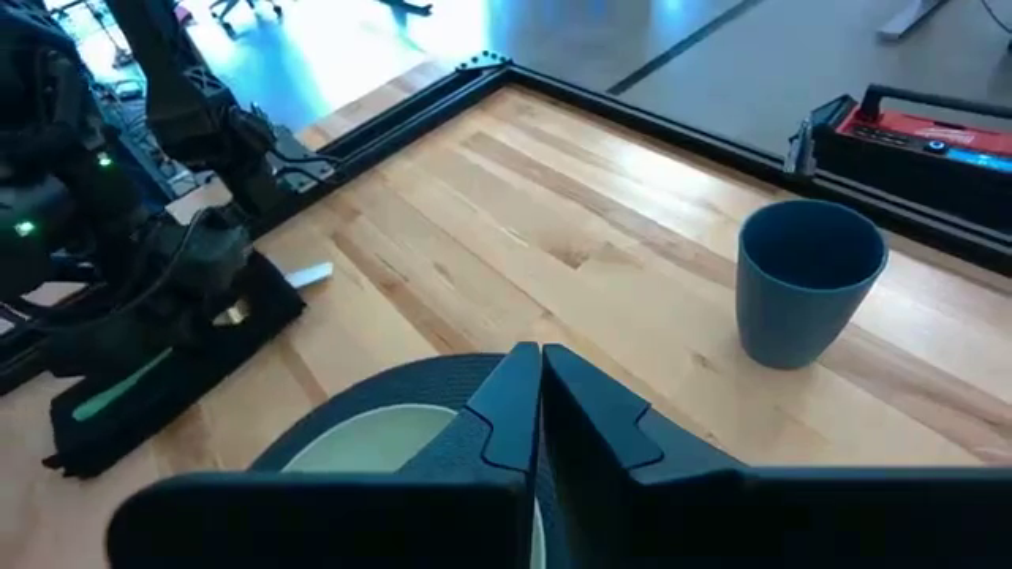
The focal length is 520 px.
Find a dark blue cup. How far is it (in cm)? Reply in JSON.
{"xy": [813, 252], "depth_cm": 34.4}
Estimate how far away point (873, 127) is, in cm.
108.2
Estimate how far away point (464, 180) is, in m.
0.594
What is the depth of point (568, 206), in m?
0.529
